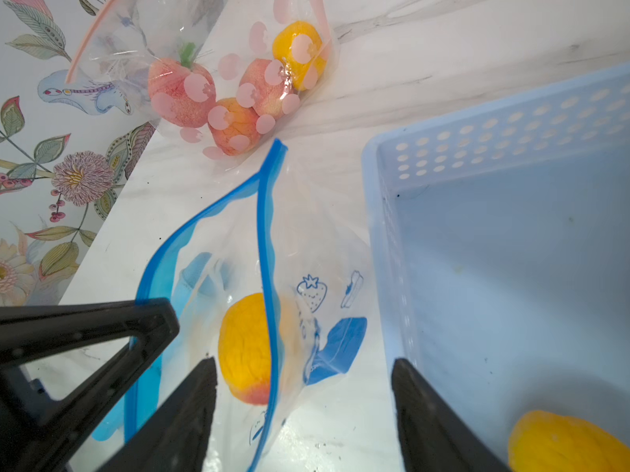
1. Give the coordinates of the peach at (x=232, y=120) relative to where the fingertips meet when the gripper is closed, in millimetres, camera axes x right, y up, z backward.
-75, 157, -190
